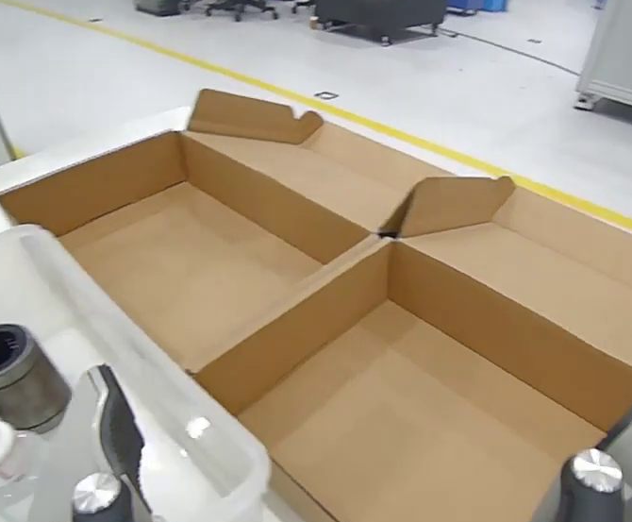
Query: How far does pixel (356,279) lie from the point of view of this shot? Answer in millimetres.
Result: That's 386 mm.
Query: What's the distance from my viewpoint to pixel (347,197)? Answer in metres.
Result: Its depth is about 0.485 m.
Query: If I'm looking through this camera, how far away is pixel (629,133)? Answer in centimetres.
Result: I'd say 243.5 cm.
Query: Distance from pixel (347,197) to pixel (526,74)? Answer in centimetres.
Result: About 330.7 cm.
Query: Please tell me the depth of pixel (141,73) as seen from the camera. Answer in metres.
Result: About 3.003 m from the camera.
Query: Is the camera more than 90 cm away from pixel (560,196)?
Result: Yes
